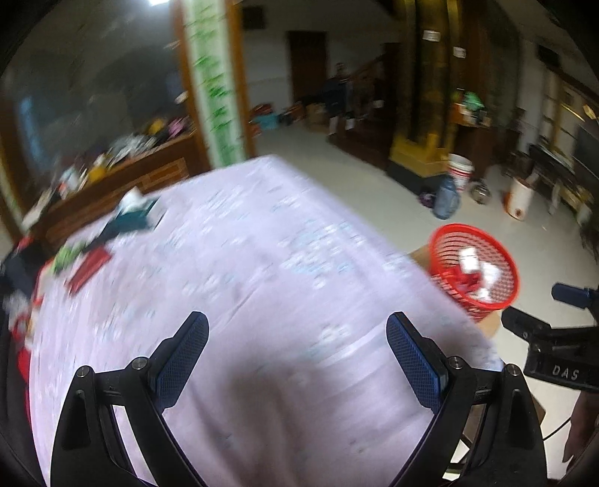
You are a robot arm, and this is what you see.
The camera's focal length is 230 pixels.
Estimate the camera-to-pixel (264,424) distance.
Approximately 0.21 m
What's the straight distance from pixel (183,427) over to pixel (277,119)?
Approximately 4.68 m
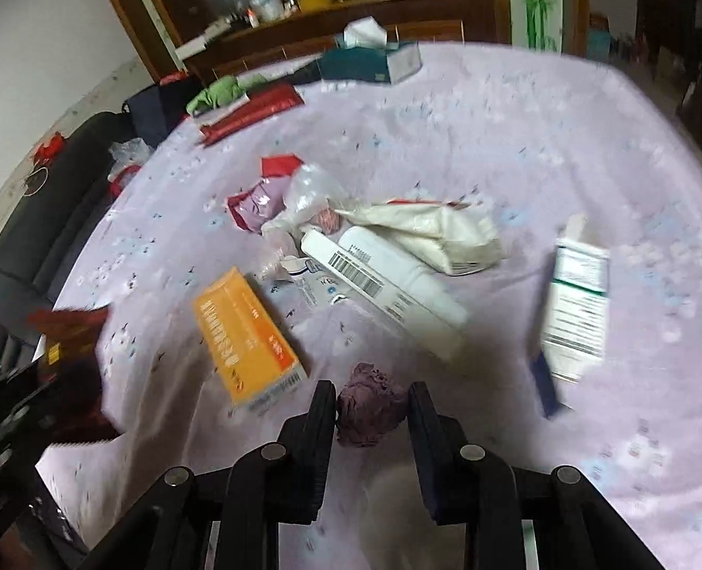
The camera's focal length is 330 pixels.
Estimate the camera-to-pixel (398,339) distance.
Approximately 0.20 m
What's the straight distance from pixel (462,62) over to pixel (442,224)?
Approximately 0.44 m
